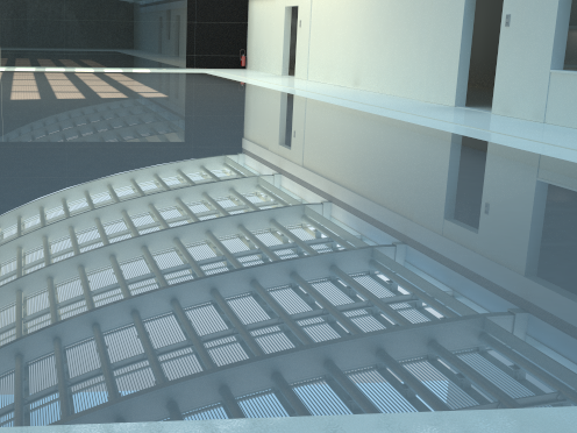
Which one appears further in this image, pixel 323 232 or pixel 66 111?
pixel 66 111

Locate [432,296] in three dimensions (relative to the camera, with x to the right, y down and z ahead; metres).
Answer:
(0.84, 0.48, 6.12)

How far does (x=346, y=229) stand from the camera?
8135 millimetres

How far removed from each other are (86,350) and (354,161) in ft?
26.8

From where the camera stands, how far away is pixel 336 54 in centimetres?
3027

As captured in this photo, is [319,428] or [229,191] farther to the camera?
[229,191]

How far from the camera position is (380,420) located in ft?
13.2

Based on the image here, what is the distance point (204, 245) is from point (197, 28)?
114 feet

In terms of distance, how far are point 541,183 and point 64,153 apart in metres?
5.61

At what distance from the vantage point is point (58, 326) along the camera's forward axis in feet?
16.8

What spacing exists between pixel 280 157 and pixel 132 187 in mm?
3213

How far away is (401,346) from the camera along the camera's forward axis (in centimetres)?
508

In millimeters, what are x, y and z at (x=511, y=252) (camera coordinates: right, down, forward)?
(1578, 270, 7519)

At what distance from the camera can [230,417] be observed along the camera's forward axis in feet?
13.1

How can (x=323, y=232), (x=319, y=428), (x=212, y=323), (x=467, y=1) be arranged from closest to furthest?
(x=319, y=428), (x=212, y=323), (x=323, y=232), (x=467, y=1)

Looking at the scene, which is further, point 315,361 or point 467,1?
point 467,1

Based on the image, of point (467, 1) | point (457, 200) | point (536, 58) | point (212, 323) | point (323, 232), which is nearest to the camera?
point (212, 323)

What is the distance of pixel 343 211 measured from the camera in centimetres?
900

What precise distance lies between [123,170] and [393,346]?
21.7 ft

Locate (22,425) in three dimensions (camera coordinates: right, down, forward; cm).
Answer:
(-102, 80, 378)

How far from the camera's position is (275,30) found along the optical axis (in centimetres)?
3719

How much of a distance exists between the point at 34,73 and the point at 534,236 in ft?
94.8

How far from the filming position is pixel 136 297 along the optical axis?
19.0ft
